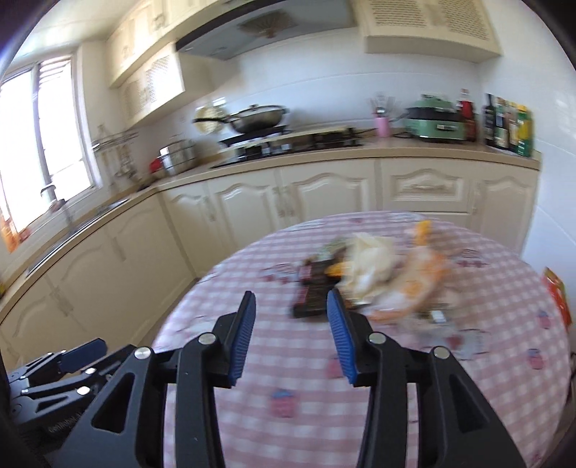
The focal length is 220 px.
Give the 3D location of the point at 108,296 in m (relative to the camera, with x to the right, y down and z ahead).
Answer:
(-0.937, 0.288, 0.834)

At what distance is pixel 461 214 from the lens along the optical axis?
2.311 ft

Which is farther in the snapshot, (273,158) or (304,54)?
(304,54)

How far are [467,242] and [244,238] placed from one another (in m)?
1.00

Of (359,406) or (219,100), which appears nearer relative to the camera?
(359,406)

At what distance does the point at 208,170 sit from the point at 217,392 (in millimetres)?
1039

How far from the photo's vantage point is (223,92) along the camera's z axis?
1.26 meters

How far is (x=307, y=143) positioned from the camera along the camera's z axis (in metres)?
1.03

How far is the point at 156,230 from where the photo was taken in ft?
3.82

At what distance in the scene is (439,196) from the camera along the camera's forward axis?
2.320ft

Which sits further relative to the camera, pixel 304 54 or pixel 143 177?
pixel 143 177

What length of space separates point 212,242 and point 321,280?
3.517 feet

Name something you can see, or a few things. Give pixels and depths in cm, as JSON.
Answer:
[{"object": "crumpled white tissue", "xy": [370, 259], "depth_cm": 21.3}, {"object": "orange-and-white bag", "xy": [413, 284], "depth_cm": 20.1}, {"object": "dark snack wrapper", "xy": [317, 292], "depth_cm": 26.2}]

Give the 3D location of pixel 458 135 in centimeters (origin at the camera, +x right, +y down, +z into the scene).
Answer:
(69.6, -43.9, 64.4)

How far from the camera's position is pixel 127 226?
0.97 metres

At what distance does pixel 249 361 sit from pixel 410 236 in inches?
12.47

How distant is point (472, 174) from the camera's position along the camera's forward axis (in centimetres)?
60.6

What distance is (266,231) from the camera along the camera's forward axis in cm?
106.7
